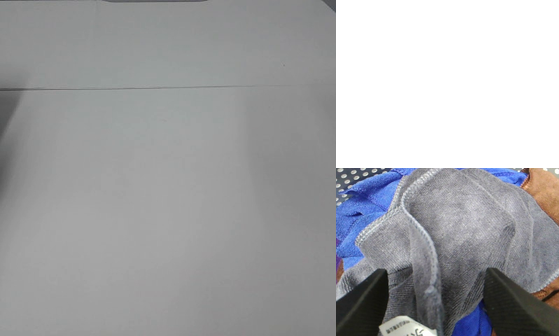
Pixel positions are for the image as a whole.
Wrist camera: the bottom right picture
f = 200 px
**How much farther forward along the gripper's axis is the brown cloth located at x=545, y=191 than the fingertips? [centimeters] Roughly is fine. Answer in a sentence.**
The brown cloth located at x=545, y=191 is 11 cm ahead.

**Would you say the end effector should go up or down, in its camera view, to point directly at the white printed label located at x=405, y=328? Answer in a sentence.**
Nudge it down.

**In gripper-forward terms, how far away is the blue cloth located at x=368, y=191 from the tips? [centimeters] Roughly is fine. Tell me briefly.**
About 12 cm along the axis.

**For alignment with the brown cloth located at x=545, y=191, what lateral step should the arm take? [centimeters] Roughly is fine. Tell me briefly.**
Around 12 cm to the right.

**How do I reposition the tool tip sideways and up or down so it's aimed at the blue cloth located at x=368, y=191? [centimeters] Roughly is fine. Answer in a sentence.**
Shift it 7 cm to the left and 4 cm up.

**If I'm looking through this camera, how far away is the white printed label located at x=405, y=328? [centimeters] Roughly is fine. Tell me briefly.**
Maybe 11 cm.

